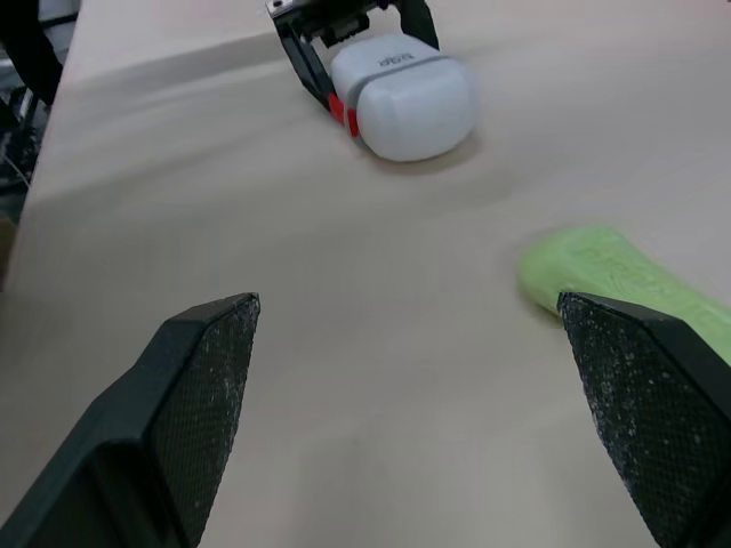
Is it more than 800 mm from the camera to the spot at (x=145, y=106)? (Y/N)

N

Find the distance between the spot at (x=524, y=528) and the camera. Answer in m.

0.101 m

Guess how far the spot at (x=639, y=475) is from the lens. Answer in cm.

7.5 cm

